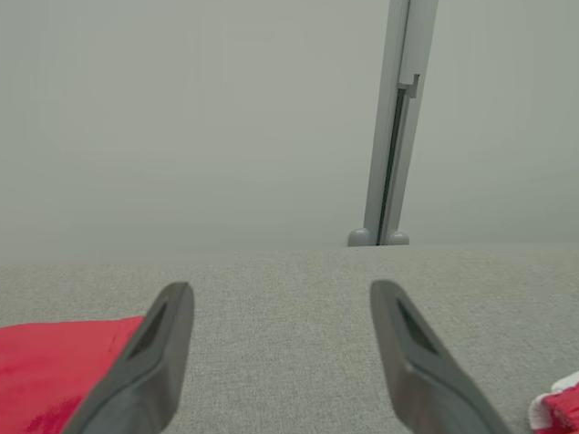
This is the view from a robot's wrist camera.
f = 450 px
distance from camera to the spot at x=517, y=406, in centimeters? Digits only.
25.7
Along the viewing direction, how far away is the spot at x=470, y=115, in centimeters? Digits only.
73.0
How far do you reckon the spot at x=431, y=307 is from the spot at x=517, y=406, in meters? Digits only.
0.108
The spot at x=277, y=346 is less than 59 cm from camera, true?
yes
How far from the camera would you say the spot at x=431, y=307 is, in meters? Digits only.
0.355
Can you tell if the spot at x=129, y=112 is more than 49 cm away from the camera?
yes
